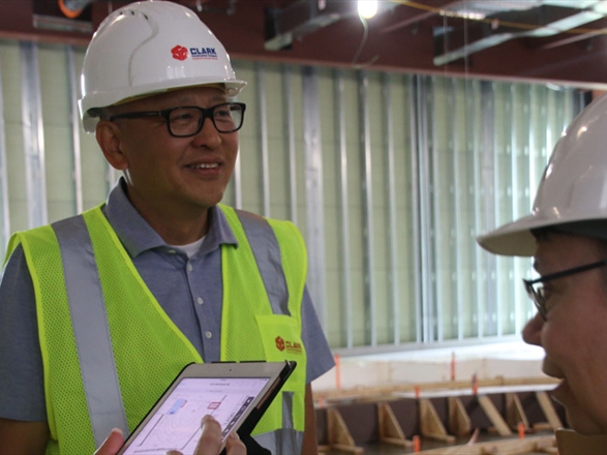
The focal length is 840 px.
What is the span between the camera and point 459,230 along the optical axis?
542 inches

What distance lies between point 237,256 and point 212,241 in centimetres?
10

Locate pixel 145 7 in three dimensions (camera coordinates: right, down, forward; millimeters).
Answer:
(-491, -683, 2612)

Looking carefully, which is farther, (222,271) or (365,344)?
(365,344)

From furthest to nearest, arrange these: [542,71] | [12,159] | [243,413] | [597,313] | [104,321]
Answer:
[542,71]
[12,159]
[104,321]
[243,413]
[597,313]

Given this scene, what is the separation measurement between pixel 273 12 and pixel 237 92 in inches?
315

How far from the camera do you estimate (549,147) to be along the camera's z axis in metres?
14.6

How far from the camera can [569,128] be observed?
62.7 inches

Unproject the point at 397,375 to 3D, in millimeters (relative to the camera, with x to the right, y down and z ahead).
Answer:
(1190, 1875, 10578)

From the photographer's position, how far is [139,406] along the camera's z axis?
2.25 m

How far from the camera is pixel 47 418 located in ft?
7.34

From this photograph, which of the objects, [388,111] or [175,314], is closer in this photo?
[175,314]

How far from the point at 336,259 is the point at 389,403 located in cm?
538

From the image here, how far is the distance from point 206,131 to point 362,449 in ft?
15.2

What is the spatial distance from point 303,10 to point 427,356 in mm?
5199

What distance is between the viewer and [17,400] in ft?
7.24

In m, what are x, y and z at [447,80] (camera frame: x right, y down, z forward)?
(2.34, -2.39, 13.59)

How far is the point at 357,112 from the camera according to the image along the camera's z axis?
1283 cm

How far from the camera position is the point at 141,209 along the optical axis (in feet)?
8.39

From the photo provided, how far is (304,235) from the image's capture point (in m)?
12.4

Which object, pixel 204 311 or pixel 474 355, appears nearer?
pixel 204 311

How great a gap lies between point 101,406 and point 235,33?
28.0 ft

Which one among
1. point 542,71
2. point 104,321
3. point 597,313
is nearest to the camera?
point 597,313
